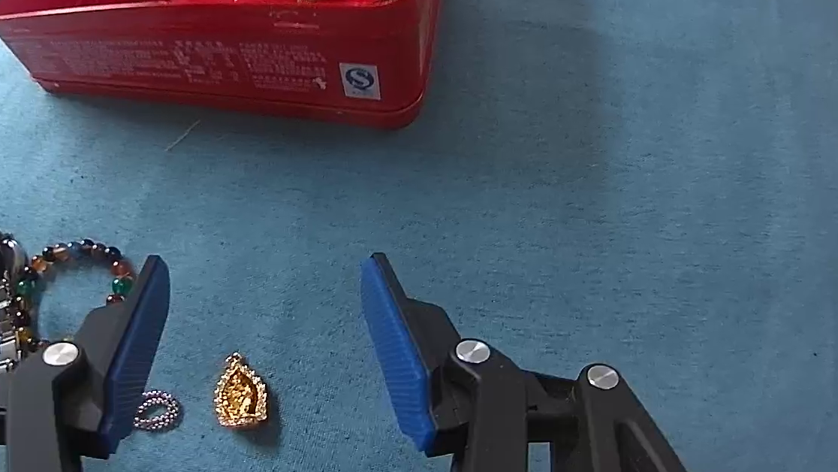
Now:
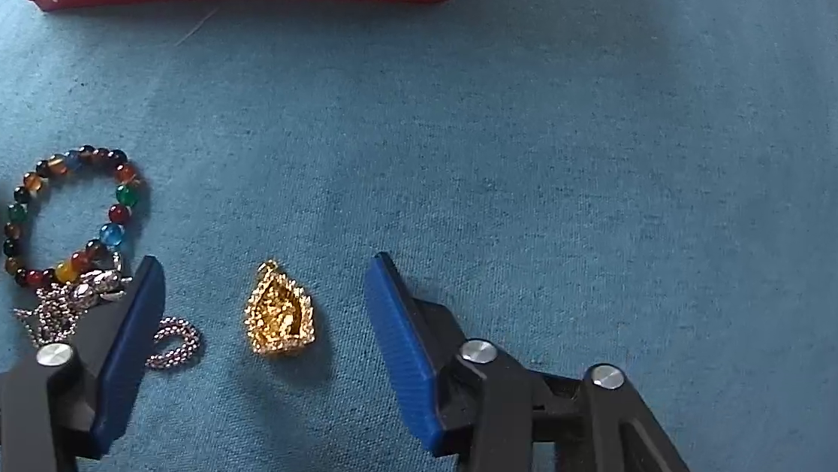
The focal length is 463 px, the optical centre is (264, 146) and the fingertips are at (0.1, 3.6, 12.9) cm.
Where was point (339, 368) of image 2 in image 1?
[285, 439]
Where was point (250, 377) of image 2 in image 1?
[217, 441]
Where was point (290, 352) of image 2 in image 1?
[247, 427]
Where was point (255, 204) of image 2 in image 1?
[227, 306]
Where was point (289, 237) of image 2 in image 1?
[252, 335]
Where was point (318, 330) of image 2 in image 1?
[270, 411]
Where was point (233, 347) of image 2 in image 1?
[205, 417]
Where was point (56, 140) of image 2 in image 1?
[60, 227]
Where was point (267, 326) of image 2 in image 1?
[230, 405]
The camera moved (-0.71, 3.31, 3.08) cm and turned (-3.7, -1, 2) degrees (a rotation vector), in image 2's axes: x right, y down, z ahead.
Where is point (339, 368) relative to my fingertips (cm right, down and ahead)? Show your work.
Same point in image 1: (285, 439)
Lens distortion: large, but it has little effect on this depth
Corrected for the turn = (285, 439) rotated by (3.7, 1, -2) degrees = (302, 398)
Disparity in x = 302 - 339 = -37 px
Pixels from centre = 302 - 264 = 38 px
Depth = (focal length * move right - pixels from centre * move ahead) / disparity = (463 * (-0.71) - 38 * 3.08) / (-37) = (-328.73 - 117.04) / (-37) = -445.77 / (-37) = 12.0 cm
Right of the camera ≈ 2.1 cm
Down from the camera ≈ 6.3 cm
Offset = (right, down, depth) - fingertips = (2.1, 6.3, 12.0) - (0.1, 3.6, 12.9) = (2.0, 2.7, -0.9) cm
Between the fingers? no
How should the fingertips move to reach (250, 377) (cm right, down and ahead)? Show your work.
Same point in image 1: (217, 441)
Lens distortion: too large to triangulate
Depth ≈ 12.0 cm
Right of the camera ≈ -0.4 cm
Down from the camera ≈ 6.6 cm
Offset = (right, down, depth) - fingertips = (-0.4, 6.6, 12.0) - (0.1, 3.6, 12.9) = (-0.5, 3.0, -0.9) cm
Between the fingers? no
